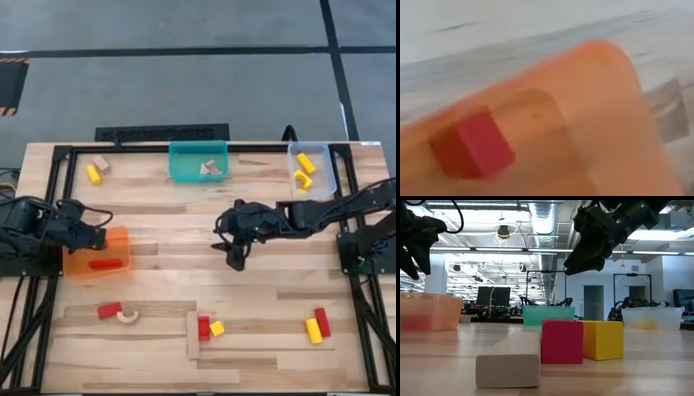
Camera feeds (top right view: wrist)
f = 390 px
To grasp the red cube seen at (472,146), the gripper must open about 0.030 meters.
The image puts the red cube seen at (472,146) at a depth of 0.178 meters.
